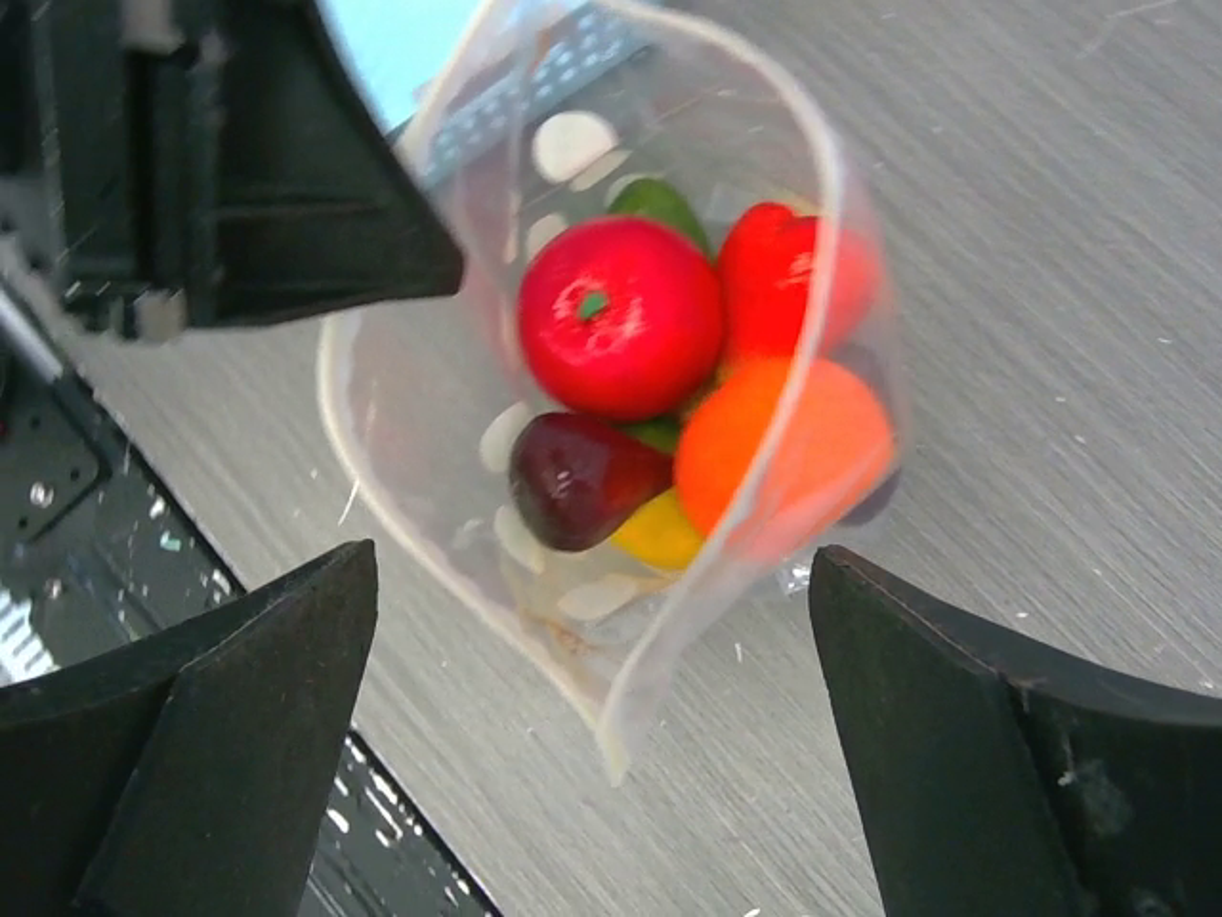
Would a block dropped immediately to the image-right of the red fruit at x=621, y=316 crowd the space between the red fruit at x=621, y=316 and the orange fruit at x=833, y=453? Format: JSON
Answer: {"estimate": "yes"}
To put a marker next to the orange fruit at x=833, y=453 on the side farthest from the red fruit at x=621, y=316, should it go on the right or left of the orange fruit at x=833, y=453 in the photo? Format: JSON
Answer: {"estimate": "right"}
